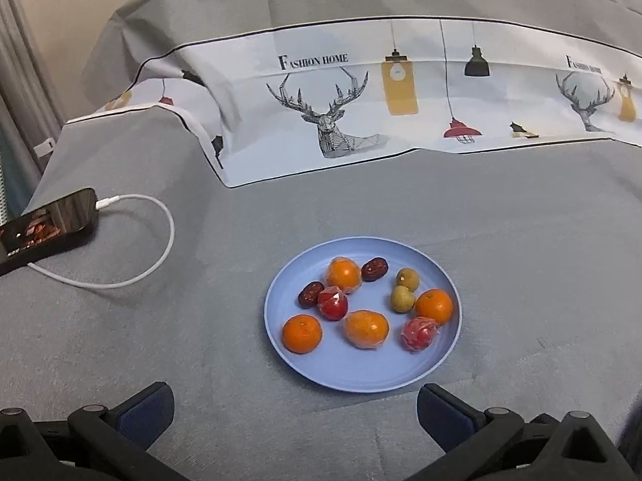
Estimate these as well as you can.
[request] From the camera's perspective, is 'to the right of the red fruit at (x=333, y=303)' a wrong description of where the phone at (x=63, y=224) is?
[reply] yes
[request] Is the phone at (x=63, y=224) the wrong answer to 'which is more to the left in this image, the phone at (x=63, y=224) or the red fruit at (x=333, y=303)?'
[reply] no
